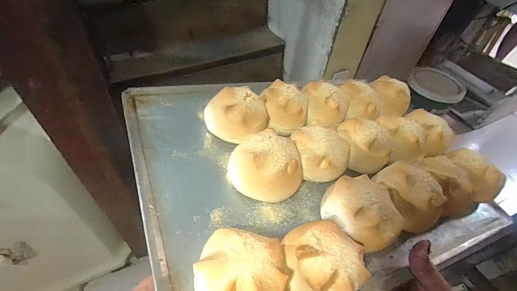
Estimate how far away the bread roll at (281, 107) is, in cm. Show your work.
Opposite edges: (279, 79), (279, 134)
True size ≈ 7.4 cm
Size in the image = 134 − 79 = 55 px
Focal length ≈ 280 px
Distance from the camera = focal length × true size ÷ size in the image = 280 × 7.4 ÷ 55 = 37.7 cm
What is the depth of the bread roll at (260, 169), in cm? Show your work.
Opposite edges: (227, 165), (302, 165)
True size ≈ 8.0 cm
Size in the image = 302 − 227 = 75 px
Distance from the camera = focal length × true size ÷ size in the image = 280 × 8.0 ÷ 75 = 29.9 cm
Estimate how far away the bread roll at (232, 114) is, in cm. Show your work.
Opposite edges: (203, 115), (268, 116)
True size ≈ 8.1 cm
Size in the image = √((268 − 203)² + (116 − 115)²) = 65 px
Distance from the camera = focal length × true size ÷ size in the image = 280 × 8.1 ÷ 65 = 34.9 cm
